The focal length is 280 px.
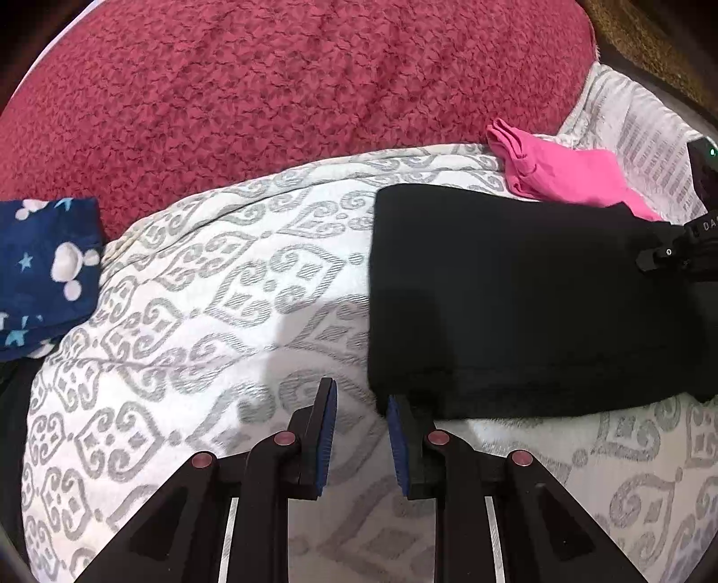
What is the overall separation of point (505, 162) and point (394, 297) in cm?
28.2

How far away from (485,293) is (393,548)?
0.155 m

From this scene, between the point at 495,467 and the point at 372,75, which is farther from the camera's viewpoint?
the point at 372,75

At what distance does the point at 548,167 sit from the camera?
281mm

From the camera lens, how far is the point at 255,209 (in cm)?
25.1

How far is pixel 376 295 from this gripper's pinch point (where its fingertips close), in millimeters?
59

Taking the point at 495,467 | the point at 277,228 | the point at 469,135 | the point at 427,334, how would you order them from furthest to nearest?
the point at 469,135
the point at 277,228
the point at 427,334
the point at 495,467

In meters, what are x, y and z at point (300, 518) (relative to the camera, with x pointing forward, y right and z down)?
(0.105, -0.029, 0.100)

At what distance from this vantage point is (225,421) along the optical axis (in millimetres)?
136

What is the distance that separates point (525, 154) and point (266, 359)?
376 mm

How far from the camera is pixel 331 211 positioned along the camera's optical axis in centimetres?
24.0

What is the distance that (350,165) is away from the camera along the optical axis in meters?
0.276

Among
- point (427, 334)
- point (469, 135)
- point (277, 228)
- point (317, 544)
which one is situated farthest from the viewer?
point (469, 135)

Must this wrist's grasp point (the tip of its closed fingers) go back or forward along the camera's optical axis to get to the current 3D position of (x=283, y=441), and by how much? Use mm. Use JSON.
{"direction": "back", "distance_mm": 54}

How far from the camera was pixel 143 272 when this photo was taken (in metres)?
0.218

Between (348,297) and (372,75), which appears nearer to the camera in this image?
(348,297)

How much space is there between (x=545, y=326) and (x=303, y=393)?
15.2cm

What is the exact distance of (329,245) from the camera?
0.214 m

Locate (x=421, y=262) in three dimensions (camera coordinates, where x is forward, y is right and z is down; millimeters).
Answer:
(182, 41, -33)

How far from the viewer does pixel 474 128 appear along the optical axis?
1.059 ft

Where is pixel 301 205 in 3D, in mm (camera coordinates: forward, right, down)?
(248, -56, -102)

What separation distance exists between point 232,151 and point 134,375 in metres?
0.268

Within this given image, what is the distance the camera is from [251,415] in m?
0.138

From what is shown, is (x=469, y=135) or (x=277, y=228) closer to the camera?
(x=277, y=228)

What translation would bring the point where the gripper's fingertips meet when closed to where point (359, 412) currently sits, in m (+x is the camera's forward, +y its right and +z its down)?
(0.006, 0.000, 0.017)

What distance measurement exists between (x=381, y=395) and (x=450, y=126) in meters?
0.374

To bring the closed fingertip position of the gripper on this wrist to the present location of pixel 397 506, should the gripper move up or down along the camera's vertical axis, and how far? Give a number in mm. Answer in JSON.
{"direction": "down", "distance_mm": 57}
